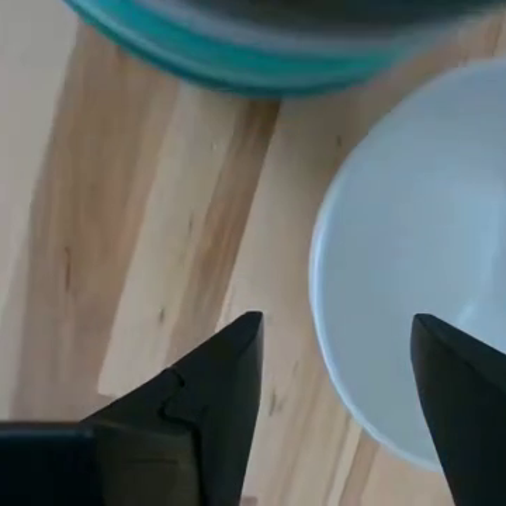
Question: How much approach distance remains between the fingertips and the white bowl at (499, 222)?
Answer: 0.122 m

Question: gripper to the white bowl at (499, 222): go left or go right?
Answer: right

